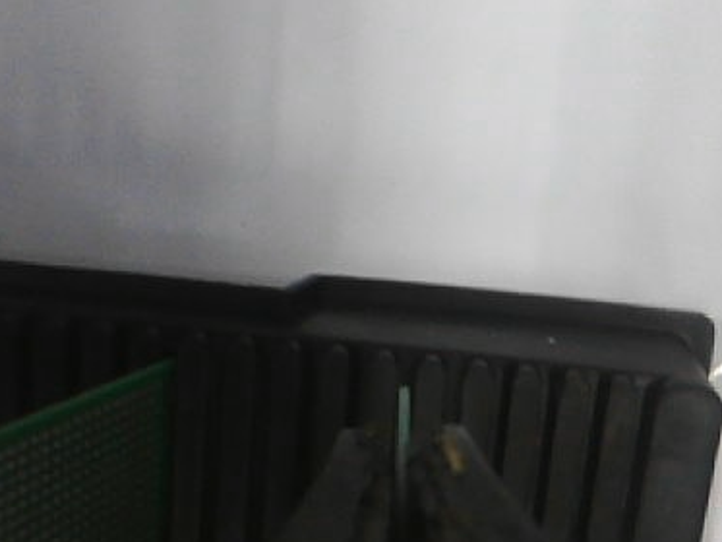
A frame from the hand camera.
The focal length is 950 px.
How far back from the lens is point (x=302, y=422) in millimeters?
About 192 millimetres.
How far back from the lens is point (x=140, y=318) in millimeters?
About 194 millimetres.
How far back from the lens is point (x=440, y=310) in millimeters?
About 217 millimetres.
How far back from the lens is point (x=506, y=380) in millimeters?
About 188 millimetres.
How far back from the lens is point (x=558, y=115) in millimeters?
About 214 millimetres.
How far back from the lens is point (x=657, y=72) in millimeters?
About 212 millimetres.
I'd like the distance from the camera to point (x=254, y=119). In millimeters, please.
I'd say 219 millimetres.
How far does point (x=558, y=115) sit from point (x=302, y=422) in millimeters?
Estimated: 90 millimetres.
